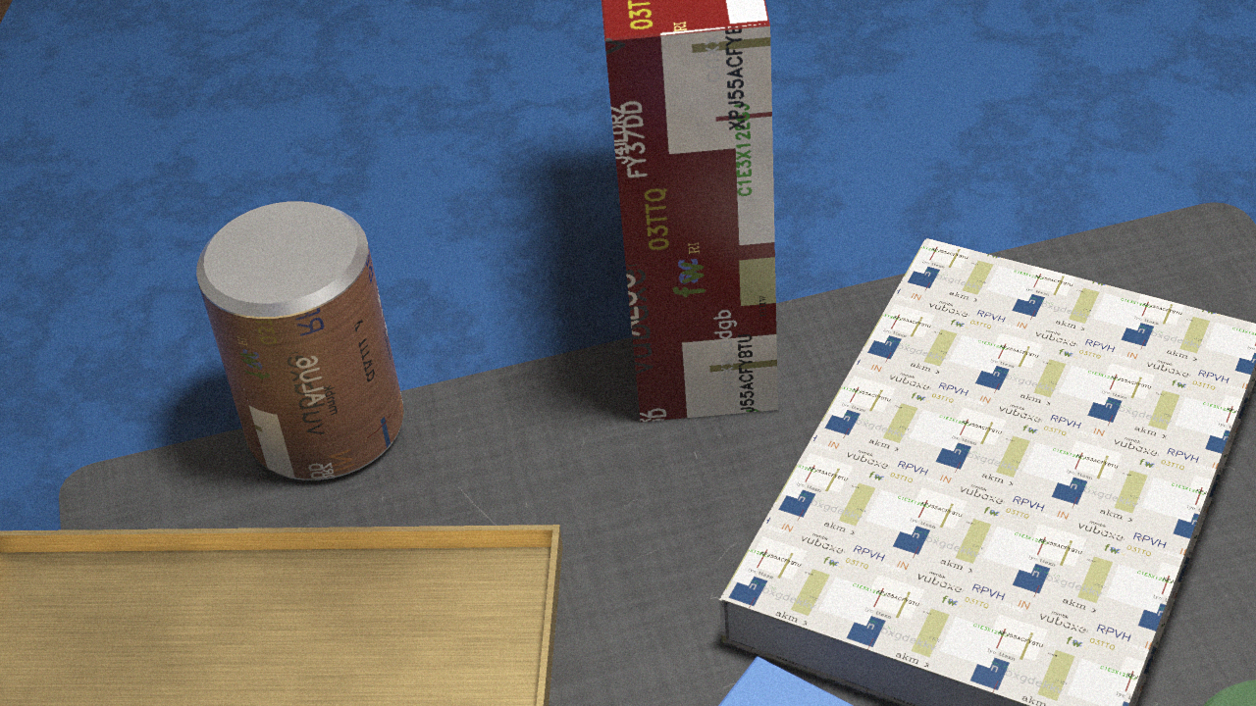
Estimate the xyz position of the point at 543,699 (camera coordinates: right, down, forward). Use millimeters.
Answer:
(-34, 138, 759)

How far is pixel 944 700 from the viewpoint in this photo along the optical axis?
2.461 feet

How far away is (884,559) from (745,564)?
2.23 inches

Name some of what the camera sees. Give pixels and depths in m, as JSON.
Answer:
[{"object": "can", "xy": [302, 338], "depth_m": 0.806}]

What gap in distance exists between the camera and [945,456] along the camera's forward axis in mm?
816

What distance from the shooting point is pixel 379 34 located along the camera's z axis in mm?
1124

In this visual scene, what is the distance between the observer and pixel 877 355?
2.830 feet

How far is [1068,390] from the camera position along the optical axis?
839 mm

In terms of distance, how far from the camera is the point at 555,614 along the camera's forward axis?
804 millimetres

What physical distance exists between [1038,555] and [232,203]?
47.9 centimetres

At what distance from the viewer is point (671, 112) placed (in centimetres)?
75.9

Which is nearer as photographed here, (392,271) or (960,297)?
(960,297)

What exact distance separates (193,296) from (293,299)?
192 millimetres

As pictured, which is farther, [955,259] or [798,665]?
[955,259]

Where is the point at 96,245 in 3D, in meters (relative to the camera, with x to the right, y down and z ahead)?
(-0.279, -0.056, 1.004)

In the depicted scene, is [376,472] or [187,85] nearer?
[376,472]

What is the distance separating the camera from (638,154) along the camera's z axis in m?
0.773

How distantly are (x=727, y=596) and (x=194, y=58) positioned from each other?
1.742ft
